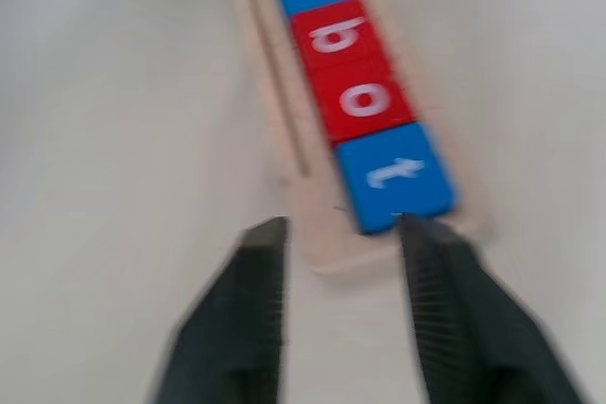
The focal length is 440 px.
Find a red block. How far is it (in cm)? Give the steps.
Location: (361, 101)
Edge pixels: (319, 110), (399, 85)
Apparent span = sqrt((399 - 319)^2 + (110 - 85)^2) = 84 px
True span ≈ 3.1 cm
Distance = focal length * true span / apparent span = 440 * 3.1 / 84 = 16.2 cm
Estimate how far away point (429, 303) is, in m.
0.08
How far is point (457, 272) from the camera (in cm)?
7.1
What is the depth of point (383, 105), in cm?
15.6
